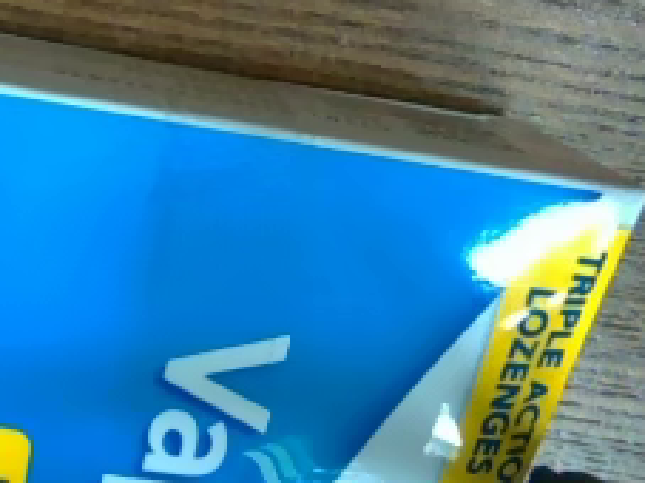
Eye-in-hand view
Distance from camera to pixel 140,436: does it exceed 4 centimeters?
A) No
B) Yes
B) Yes
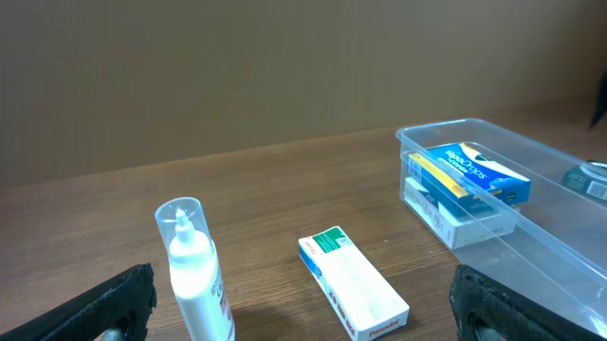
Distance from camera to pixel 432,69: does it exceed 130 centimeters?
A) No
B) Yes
A) No
